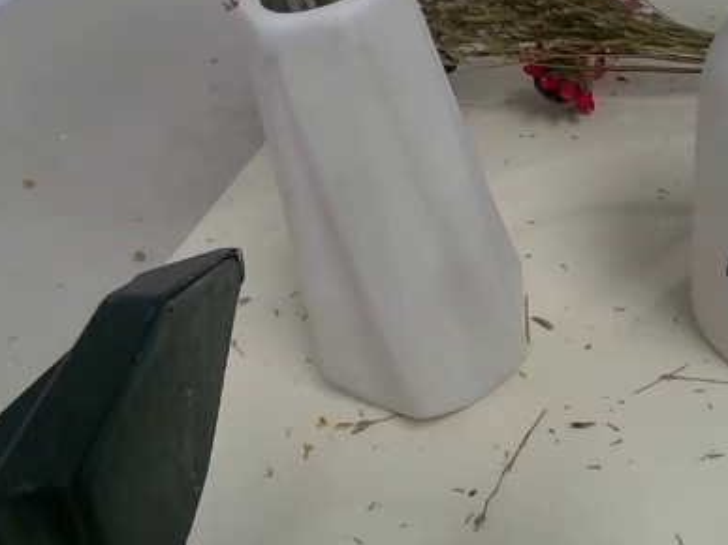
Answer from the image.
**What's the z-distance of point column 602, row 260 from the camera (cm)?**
26.8 cm

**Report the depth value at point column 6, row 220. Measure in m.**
0.389 m

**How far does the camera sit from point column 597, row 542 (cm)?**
20.2 cm

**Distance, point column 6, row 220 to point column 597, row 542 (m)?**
0.324 m

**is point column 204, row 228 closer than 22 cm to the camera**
nope

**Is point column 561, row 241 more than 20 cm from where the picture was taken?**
yep

